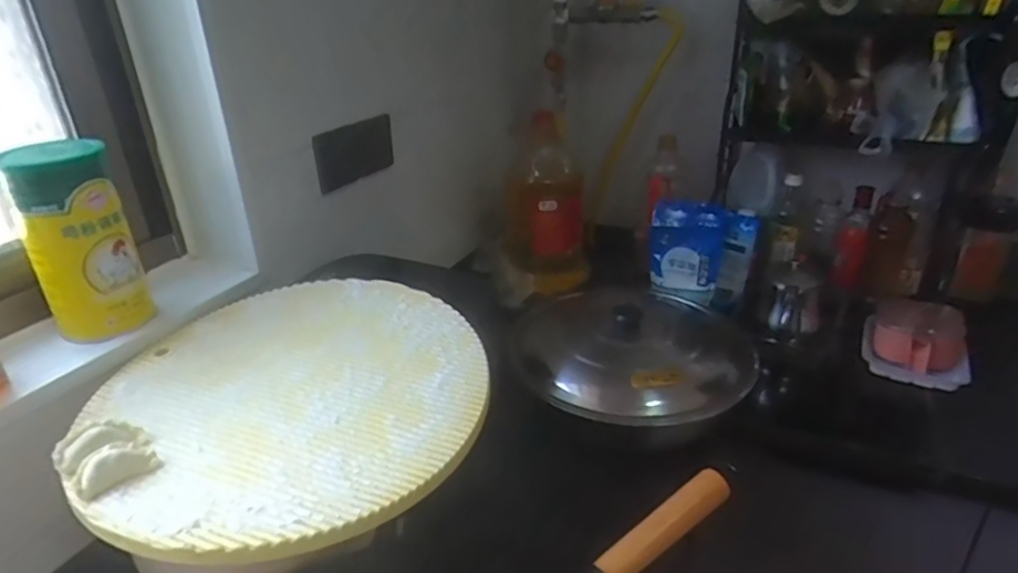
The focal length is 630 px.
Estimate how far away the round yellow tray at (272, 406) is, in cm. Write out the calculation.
Endpoints: (69, 506), (482, 347)
Real size ≈ 45.0 cm
Size in pixels = √((482 - 69)² + (506 - 347)²) = 443 px
Distance from the camera = focal length × real size / size in pixels = 630 × 45.0 / 443 = 64.0 cm
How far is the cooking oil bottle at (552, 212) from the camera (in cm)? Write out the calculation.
Endpoints: (538, 109), (549, 294)
Real size ≈ 35.6 cm
Size in pixels = √((549 - 538)² + (294 - 109)²) = 185 px
Distance from the camera = focal length × real size / size in pixels = 630 × 35.6 / 185 = 121.2 cm
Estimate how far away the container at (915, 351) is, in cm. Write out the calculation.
Endpoints: (861, 350), (967, 350)
Real size ≈ 17.4 cm
Size in pixels = 967 - 861 = 106 px
Distance from the camera = focal length × real size / size in pixels = 630 × 17.4 / 106 = 103.4 cm
